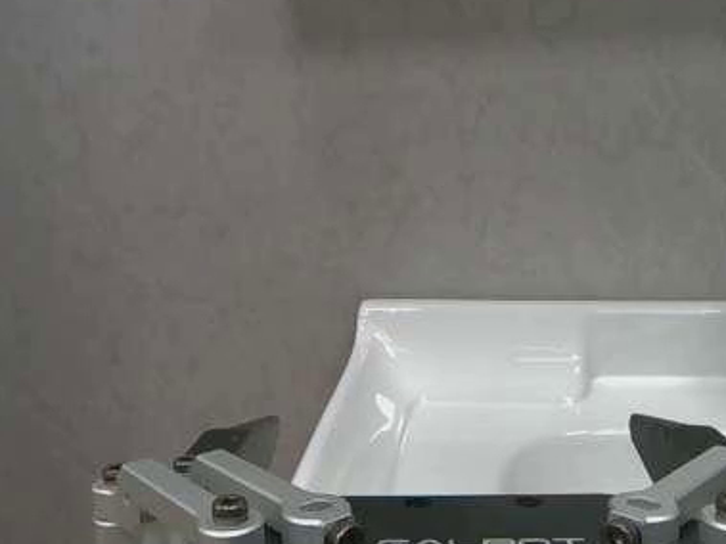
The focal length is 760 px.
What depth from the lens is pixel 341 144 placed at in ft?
2.310

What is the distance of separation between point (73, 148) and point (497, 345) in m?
0.450

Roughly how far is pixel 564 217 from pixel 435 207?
12.0 cm

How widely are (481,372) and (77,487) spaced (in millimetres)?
484

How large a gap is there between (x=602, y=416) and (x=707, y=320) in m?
0.139

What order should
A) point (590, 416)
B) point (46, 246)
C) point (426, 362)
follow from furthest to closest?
point (46, 246) → point (426, 362) → point (590, 416)

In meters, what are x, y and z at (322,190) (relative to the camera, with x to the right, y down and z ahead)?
(-0.037, -0.077, 0.721)

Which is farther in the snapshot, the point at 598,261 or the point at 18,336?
the point at 18,336

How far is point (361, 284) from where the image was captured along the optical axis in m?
0.742

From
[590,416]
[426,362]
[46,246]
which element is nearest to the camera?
[590,416]

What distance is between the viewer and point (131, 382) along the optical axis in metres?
0.817

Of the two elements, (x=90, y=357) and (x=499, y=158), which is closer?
(x=499, y=158)

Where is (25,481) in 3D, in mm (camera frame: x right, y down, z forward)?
(-377, 236, 878)

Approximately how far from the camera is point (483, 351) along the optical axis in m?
0.699

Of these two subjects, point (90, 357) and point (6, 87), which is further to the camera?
point (90, 357)

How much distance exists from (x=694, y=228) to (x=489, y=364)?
227 mm

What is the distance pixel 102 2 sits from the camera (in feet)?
2.306

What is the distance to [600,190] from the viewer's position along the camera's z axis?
679 millimetres

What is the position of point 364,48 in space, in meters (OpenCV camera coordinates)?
(0.003, -0.200, 0.675)

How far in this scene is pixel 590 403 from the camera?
660mm

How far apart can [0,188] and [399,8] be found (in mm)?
435

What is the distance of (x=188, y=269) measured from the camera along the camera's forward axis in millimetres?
767

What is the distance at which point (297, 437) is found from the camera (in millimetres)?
803
